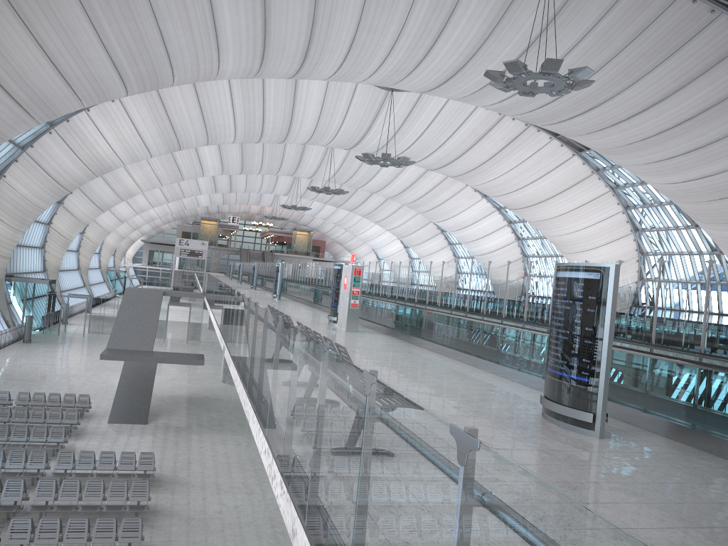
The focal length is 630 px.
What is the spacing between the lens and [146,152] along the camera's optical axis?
4488 cm

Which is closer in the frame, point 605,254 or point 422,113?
point 422,113

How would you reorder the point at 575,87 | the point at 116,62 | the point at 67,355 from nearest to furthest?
1. the point at 575,87
2. the point at 116,62
3. the point at 67,355

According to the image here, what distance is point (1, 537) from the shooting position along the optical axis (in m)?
13.1

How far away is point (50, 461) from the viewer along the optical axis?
18008 millimetres

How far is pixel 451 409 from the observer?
7.60m

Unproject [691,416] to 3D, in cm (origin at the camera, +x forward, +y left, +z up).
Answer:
(699, -363, -159)

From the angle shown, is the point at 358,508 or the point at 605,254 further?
the point at 605,254

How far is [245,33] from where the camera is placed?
26365 millimetres

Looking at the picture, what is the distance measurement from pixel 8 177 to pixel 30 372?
14156mm

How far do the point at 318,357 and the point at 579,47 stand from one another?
28.6 meters

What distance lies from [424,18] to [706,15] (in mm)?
11809

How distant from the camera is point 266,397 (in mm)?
5702

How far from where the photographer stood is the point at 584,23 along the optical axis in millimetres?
27080

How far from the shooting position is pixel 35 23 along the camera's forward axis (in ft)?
74.1

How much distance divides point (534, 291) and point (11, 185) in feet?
124

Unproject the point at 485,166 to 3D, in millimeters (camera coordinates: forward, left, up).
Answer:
(49713, -9558, 8381)

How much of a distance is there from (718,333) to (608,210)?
145 feet

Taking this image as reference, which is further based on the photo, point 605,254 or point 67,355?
point 605,254

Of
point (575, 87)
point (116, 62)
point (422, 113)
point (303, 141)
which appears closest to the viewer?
point (575, 87)

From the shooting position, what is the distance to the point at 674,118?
104ft

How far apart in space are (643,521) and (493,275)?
434 inches

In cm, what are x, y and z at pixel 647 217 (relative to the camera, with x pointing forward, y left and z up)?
(4841, -2176, 429)
